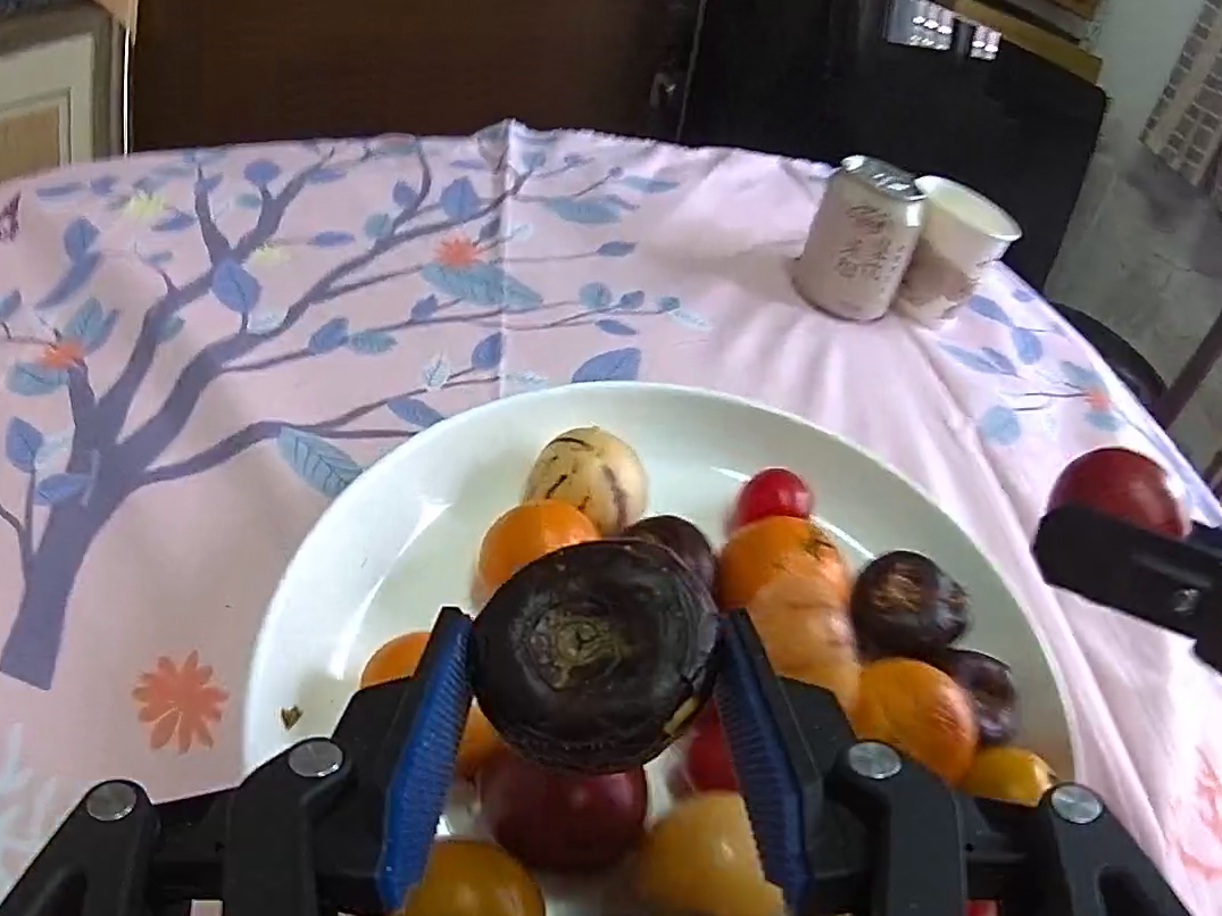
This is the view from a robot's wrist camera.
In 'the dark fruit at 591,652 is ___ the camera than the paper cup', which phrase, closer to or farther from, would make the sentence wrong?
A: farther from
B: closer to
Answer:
A
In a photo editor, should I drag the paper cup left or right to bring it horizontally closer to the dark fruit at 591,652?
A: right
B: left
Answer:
B
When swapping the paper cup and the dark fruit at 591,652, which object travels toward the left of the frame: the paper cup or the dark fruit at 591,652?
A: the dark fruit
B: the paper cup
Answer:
B
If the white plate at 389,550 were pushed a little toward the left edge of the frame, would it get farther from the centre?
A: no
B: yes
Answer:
B
